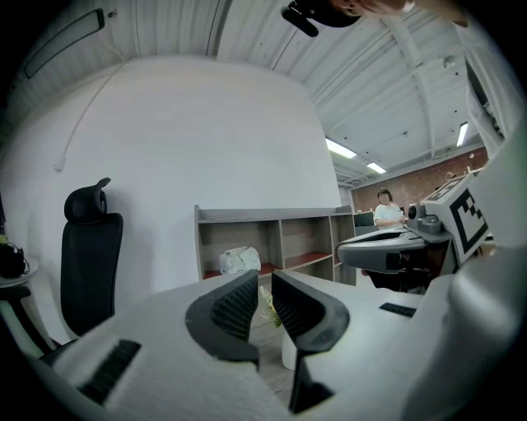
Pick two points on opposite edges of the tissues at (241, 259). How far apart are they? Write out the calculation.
Physical size ~ 15.4 cm
Endpoints: (219, 262), (259, 258)
Apparent size = sqrt((259 - 219)**2 + (262 - 258)**2) = 40 px
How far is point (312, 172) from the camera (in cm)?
80.8
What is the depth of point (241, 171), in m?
0.599
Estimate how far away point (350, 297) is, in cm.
5.4
